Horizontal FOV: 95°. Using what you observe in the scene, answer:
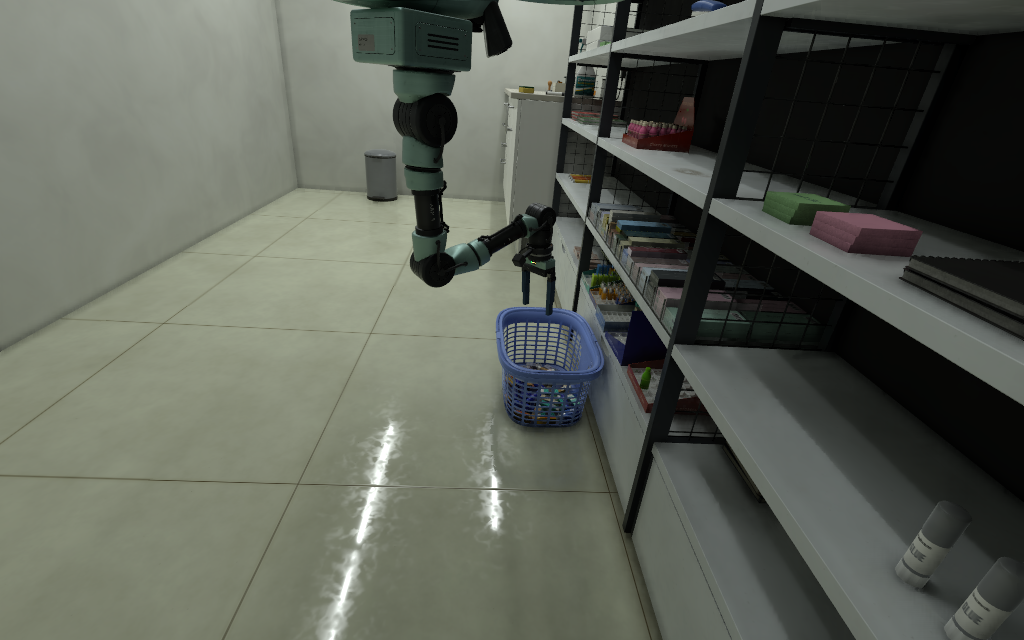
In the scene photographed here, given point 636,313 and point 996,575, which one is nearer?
point 996,575

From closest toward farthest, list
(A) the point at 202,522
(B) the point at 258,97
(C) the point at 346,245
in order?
(A) the point at 202,522, (C) the point at 346,245, (B) the point at 258,97

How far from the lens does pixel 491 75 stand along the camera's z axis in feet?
12.238

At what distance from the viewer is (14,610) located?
0.881m

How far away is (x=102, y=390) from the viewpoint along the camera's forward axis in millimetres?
1466

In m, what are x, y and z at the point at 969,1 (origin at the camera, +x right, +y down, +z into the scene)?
(0.474, -0.330, 0.491)

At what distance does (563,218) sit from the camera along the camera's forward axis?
2.670 m

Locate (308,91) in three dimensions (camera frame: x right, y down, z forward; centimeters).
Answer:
(-160.4, -180.1, 373.4)

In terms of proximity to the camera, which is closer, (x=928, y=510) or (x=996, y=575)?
(x=996, y=575)

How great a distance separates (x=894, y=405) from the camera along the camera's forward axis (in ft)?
2.529

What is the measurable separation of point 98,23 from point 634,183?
2.358 m

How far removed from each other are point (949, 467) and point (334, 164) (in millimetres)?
4221

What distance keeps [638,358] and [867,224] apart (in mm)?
766

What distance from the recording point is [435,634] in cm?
89.9

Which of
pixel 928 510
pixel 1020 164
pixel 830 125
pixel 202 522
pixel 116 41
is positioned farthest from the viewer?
pixel 116 41

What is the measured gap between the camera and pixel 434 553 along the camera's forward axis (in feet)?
3.450

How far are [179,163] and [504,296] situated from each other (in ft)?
6.089

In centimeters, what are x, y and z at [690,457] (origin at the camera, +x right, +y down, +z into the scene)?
(36.8, 28.3, 97.7)

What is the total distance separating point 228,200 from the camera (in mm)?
2980

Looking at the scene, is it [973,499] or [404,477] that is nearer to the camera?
[973,499]

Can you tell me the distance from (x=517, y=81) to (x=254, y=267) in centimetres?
249.9

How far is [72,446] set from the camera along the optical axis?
4.108ft

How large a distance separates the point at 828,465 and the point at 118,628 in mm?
1222
